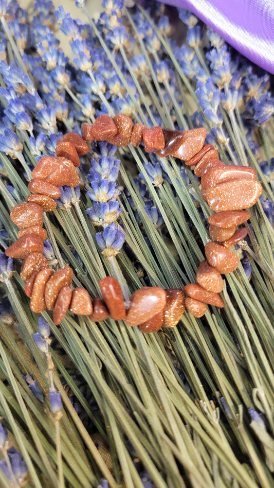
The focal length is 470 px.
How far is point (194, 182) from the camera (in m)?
0.15
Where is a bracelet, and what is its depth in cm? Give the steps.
Position in the image: (147, 299)
Endpoints: (7, 256), (260, 190)
Size in the image = √((260 − 7)² + (256 − 190)²) = 261 px
Physical size ≈ 7.3 cm
Depth = focal length × physical size ÷ size in the image = 470 × 7.3 ÷ 261 = 13.1 cm
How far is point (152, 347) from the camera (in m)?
0.13
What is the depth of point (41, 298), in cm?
12.6
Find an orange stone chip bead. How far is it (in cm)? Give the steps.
Position in the image: (233, 195)
Endpoints: (206, 200), (262, 189)
Size in the image = √((262 − 206)² + (200 − 189)²) = 57 px
Physical size ≈ 1.6 cm
Depth = focal length × physical size ÷ size in the image = 470 × 1.6 ÷ 57 = 13.2 cm
